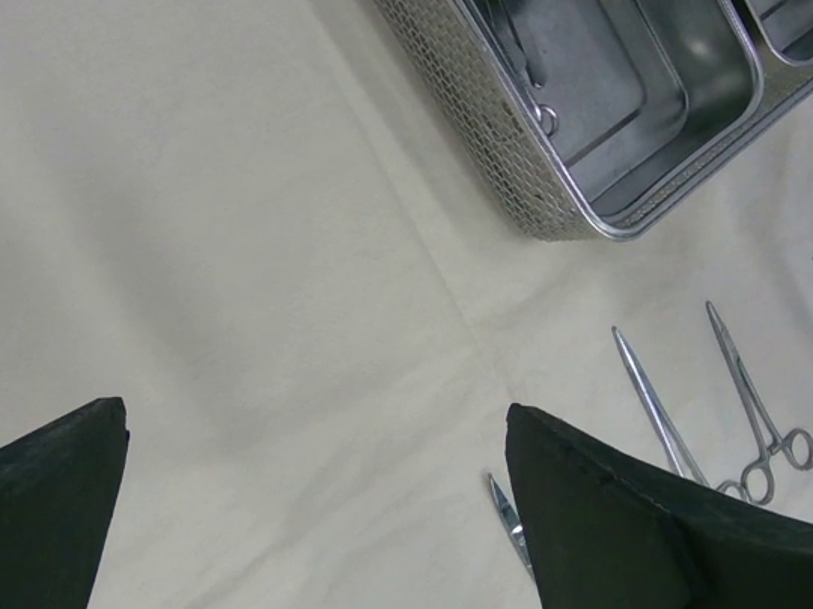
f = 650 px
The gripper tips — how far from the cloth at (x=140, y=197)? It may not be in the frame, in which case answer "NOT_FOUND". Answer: 8.0 inches
